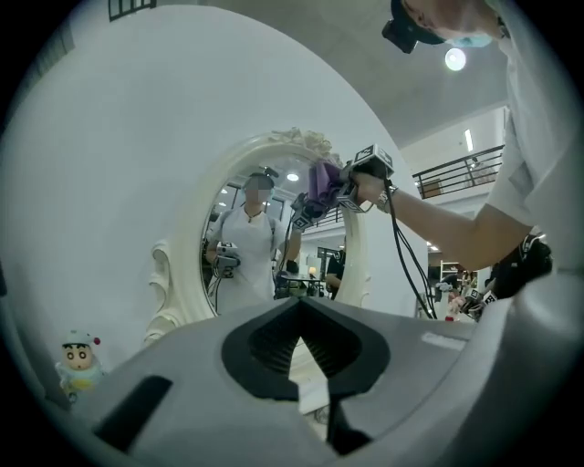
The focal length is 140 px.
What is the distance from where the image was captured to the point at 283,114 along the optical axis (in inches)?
14.57

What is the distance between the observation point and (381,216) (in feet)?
1.973

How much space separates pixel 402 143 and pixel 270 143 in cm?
540.7

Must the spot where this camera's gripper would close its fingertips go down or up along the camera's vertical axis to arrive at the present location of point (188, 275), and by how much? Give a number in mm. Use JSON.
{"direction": "down", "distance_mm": 29}

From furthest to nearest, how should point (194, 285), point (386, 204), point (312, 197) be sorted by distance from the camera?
1. point (312, 197)
2. point (386, 204)
3. point (194, 285)

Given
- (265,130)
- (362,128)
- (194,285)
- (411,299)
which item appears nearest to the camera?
(194,285)

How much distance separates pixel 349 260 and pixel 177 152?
23.13 inches

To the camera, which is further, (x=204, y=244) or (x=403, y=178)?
(x=403, y=178)

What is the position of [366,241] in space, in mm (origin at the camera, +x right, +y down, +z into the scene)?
(260, 35, 473)

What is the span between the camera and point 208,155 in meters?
0.256

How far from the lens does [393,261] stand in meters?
0.637

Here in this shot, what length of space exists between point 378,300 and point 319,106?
0.913 meters

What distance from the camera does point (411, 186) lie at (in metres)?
1.122

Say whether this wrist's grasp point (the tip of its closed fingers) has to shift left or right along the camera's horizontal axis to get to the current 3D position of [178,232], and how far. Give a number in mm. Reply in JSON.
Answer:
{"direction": "left", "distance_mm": 231}

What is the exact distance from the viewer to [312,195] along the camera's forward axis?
1.411 feet

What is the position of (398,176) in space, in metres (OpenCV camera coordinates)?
(0.810, -0.436, 0.897)

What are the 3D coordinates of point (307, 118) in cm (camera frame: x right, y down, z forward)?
(4.6, -42.6, 42.9)

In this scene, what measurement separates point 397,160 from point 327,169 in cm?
107.9

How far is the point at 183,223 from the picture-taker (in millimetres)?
224

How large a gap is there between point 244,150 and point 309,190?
0.762ft

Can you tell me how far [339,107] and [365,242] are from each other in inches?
28.98

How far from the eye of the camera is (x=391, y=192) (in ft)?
0.836

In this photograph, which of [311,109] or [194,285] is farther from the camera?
[311,109]

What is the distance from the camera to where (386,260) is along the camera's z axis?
58.5cm

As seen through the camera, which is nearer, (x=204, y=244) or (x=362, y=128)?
(x=204, y=244)

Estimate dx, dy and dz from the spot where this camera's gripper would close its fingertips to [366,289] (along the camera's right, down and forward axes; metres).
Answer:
(0.251, 0.159, 0.340)

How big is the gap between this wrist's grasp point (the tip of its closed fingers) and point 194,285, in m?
0.240
